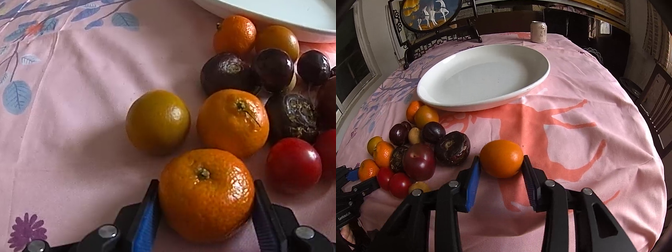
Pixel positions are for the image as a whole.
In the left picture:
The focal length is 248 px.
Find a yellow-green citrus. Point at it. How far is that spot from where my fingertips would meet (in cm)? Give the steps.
Where the fingertips would meet: pixel (204, 186), depth ≈ 13.1 cm
Yellow-green citrus: pixel (157, 122), depth ≈ 12.3 cm
Forward = object depth - fingertip depth = 12.3 - 13.1 = -0.8 cm
Right of the fingertips ≈ -2.4 cm
Down from the fingertips ≈ -3.5 cm
Total distance = √(forward² + right² + down²) = √((-0.8)² + (-2.4)² + (-3.5)²) = 4.3 cm
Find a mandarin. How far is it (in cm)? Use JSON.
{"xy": [206, 194], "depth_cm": 9.6}
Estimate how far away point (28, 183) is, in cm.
11.8
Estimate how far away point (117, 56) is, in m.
0.191
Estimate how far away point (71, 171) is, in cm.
12.8
